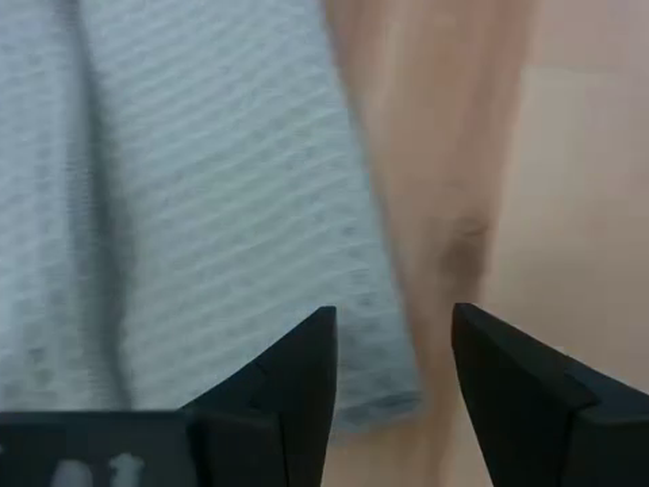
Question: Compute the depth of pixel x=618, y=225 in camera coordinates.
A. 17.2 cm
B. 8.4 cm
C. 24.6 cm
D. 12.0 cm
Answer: D

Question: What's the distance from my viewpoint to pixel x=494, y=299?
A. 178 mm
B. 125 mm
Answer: B

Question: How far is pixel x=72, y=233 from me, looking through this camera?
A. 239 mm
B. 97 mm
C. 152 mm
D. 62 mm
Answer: C

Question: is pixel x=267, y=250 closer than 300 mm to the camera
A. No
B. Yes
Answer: B

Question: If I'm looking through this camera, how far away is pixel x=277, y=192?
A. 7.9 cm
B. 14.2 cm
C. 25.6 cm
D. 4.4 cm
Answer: B

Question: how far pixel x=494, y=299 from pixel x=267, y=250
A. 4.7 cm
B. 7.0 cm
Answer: B

